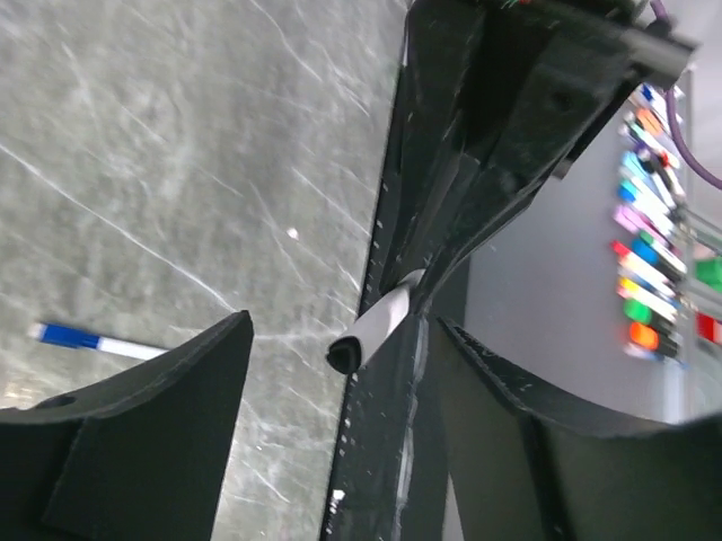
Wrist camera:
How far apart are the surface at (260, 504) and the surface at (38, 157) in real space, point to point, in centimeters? Straight line: 29.2 cm.
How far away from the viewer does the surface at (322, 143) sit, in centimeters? Approximately 39.8 cm.
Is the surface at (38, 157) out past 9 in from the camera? Yes.
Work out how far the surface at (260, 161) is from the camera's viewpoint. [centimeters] Approximately 36.7 cm.
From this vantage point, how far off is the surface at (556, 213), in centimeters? Roughly 53.8 cm.
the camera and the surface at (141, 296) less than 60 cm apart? Yes.
